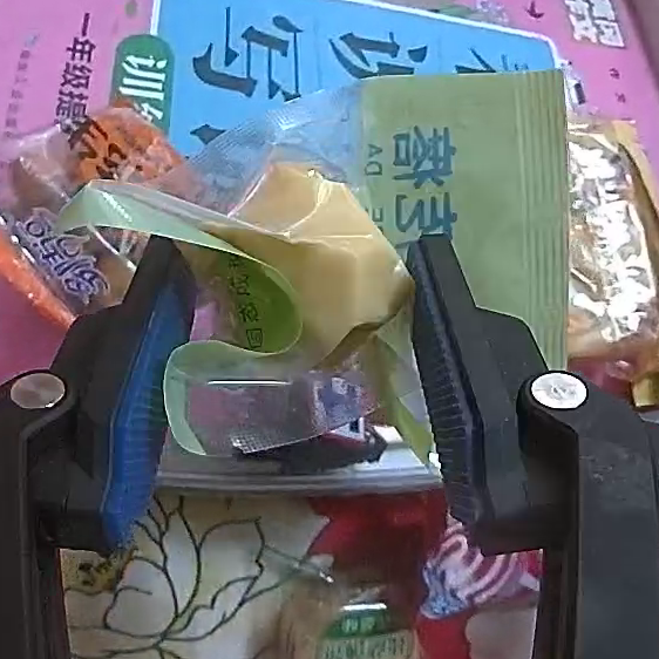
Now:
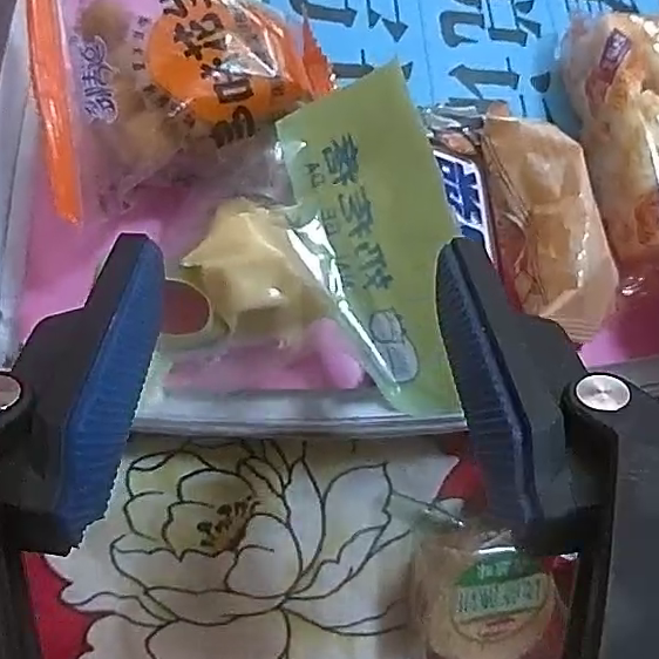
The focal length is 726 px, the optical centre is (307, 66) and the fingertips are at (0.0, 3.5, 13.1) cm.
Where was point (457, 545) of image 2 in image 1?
[324, 599]
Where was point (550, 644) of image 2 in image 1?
out of view
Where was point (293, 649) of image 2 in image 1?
out of view
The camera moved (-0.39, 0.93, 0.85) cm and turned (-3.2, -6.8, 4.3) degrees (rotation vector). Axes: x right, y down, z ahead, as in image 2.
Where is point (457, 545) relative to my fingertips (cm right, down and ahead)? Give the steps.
In image 1: (324, 599)
Lens distortion: too large to triangulate
Estimated depth ≈ 14.1 cm
Right of the camera ≈ 3.5 cm
Down from the camera ≈ 11.3 cm
Offset = (right, down, depth) − fingertips = (3.5, 11.3, 14.1) − (0.0, 3.5, 13.1) = (3.5, 7.8, 1.0) cm
Would the fingertips close on that exact spot? no
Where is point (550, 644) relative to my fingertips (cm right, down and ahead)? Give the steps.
In image 1: out of view, so can't triangulate
Estimated depth ≈ 13.2 cm
Right of the camera ≈ 6.1 cm
Down from the camera ≈ 14.6 cm
Offset = (right, down, depth) − fingertips = (6.1, 14.6, 13.2) − (0.0, 3.5, 13.1) = (6.1, 11.1, 0.1) cm
Would the fingertips close on that exact spot? no
